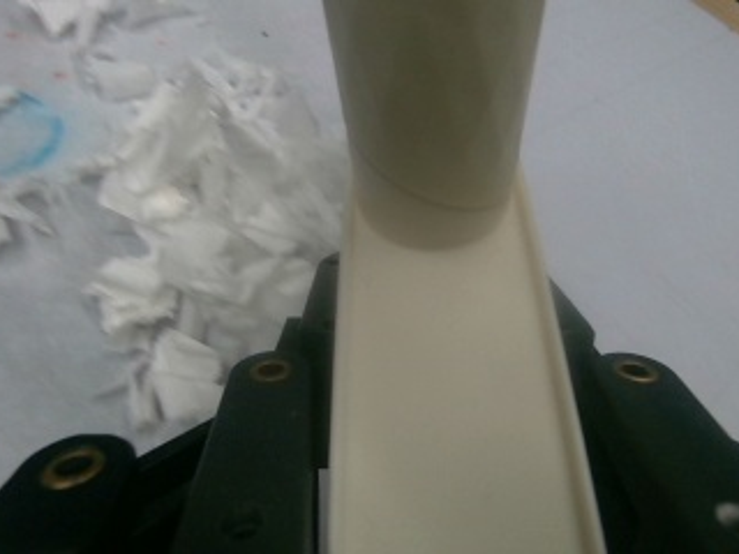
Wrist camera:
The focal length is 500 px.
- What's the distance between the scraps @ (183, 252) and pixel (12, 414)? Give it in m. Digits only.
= 0.060
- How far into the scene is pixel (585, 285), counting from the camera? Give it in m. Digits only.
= 0.180
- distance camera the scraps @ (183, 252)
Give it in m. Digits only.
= 0.156
